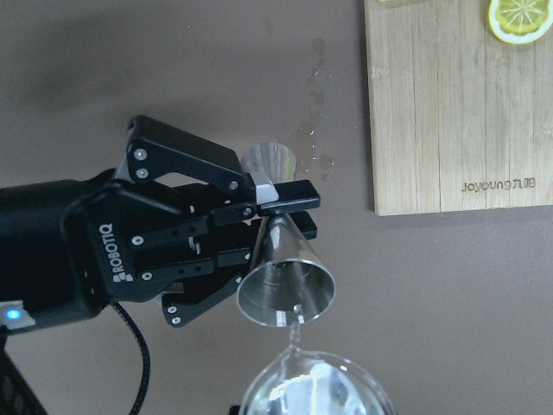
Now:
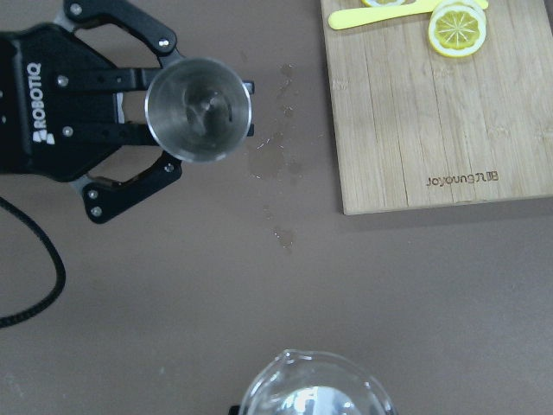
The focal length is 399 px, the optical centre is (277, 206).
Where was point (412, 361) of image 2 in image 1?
[426, 342]
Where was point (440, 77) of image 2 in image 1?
[493, 67]
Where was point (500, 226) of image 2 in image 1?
[527, 227]
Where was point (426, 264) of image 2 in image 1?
[449, 260]
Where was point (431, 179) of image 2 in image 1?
[467, 184]
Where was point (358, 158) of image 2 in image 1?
[394, 159]
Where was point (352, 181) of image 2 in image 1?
[386, 184]
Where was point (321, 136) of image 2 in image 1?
[355, 127]
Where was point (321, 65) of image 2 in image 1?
[359, 40]
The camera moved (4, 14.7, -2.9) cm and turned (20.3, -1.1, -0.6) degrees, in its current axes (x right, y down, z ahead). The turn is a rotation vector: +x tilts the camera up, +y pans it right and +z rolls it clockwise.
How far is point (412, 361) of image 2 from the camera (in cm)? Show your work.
In image 1: (426, 342)
Lens distortion: small
With the camera's turn undone = (426, 342) rotated by (-20.3, 1.1, 0.6) degrees = (467, 535)
Disparity in y = 535 − 361 = 174 px
Pixels from centre = 535 − 206 = 329 px
Depth = (focal length × move down − pixels from centre × move ahead) / disparity = (399 × 14.7 − 329 × (-2.9)) / 174 = (5865.3 − (-954.1)) / 174 = 6819.4 / 174 = 39.2 cm
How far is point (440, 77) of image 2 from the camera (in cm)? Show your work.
In image 1: (493, 67)
Lens distortion: small
With the camera's turn undone = (493, 67) rotated by (-20.3, 1.1, 0.6) degrees = (491, 215)
Disparity in y = 215 − 77 = 138 px
Pixels from centre = 215 − 206 = 9 px
Depth = (focal length × move down − pixels from centre × move ahead) / disparity = (399 × 14.7 − 9 × (-2.9)) / 138 = (5865.3 − (-26.1)) / 138 = 5891.4 / 138 = 42.7 cm
